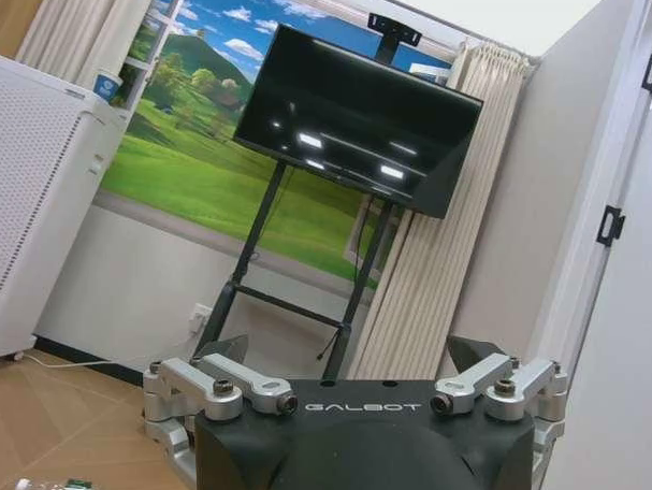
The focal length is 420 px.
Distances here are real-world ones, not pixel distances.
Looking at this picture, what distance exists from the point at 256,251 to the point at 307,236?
24.9cm

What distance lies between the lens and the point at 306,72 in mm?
1789

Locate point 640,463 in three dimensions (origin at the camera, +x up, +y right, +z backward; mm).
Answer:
(-529, 761, -1003)

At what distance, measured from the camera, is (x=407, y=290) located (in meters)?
1.85

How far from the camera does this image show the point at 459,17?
2003 mm

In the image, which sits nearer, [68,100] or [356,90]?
[68,100]

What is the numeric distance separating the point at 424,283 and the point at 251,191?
899 mm

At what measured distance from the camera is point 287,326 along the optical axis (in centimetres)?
193.7

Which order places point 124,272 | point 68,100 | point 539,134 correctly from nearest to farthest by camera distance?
point 68,100, point 539,134, point 124,272

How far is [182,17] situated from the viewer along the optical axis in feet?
6.63

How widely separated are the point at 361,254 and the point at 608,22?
132.4 cm

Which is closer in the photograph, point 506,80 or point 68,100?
point 68,100

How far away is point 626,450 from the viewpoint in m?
1.07

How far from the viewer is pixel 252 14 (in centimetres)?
204.8

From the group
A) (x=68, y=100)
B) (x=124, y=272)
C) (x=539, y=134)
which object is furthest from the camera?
(x=124, y=272)

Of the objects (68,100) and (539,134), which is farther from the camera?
(539,134)

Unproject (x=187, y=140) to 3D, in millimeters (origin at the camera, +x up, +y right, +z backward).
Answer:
(492, -649, -1976)

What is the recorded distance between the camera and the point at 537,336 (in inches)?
49.87

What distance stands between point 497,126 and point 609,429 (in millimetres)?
1351

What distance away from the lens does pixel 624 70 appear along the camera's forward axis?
131.9 centimetres

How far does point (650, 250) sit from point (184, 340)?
1.78 m

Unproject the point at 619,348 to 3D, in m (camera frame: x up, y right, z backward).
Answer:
(-0.299, 0.844, -1.192)

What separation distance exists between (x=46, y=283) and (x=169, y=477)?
2.941 feet
